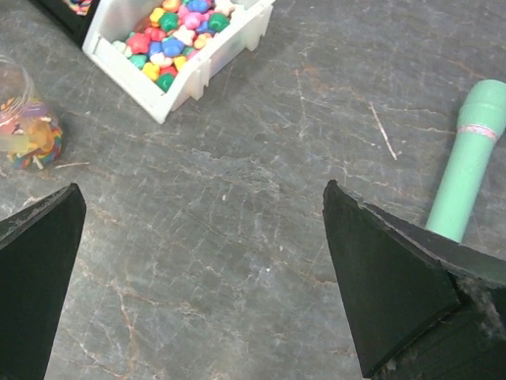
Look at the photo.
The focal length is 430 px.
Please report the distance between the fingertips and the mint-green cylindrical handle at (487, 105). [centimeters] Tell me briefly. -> Around 40.3 cm, I'd say.
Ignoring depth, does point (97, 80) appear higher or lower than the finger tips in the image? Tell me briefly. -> In the image, point (97, 80) appears higher than the finger tips.
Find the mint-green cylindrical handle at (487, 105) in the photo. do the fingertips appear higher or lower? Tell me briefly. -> The fingertips are lower in the photo.
